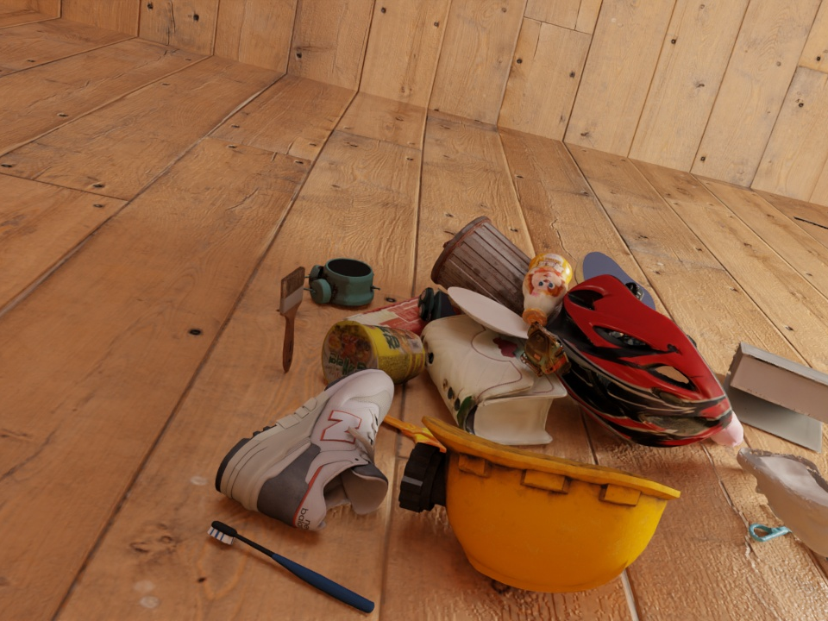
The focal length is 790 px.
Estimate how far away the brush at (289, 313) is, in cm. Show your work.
Edges: (295, 268), (285, 372)
Physical size across the view ≈ 12.8 cm
Size in the image = √((295 − 285)² + (372 − 268)²) = 104 px
Distance = focal length × physical size ÷ size in the image = 790 × 12.8 ÷ 104 = 97.2 cm
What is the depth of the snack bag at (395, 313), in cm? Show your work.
Edges: (345, 319), (459, 312)
Physical size across the view ≈ 17.1 cm
Size in the image = √((459 − 345)² + (319 − 312)²) = 114 px
Distance = focal length × physical size ÷ size in the image = 790 × 17.1 ÷ 114 = 118.5 cm
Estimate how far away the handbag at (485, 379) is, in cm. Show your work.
Edges: (422, 330), (566, 396)
Physical size across the view ≈ 20.6 cm
Size in the image = √((566 − 422)² + (396 − 330)²) = 158 px
Distance = focal length × physical size ÷ size in the image = 790 × 20.6 ÷ 158 = 103.0 cm
